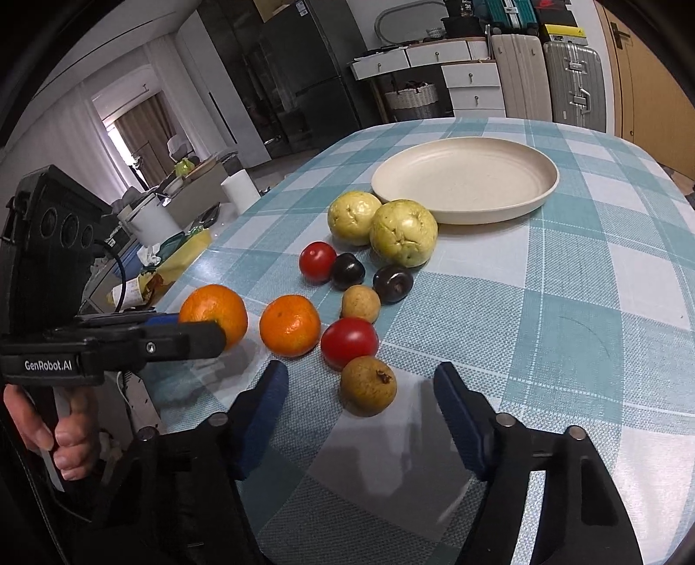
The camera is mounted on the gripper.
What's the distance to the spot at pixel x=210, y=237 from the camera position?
Approx. 22.2 in.
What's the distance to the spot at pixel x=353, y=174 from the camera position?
Approx. 14.7 in.
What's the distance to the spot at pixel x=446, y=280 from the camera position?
Approx. 7.2 in.
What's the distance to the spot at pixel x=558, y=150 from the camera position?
Approx. 10.7 in.
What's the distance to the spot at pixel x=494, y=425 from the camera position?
Approx. 2.8 in.
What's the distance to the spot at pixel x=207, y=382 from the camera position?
Approx. 7.5 in.
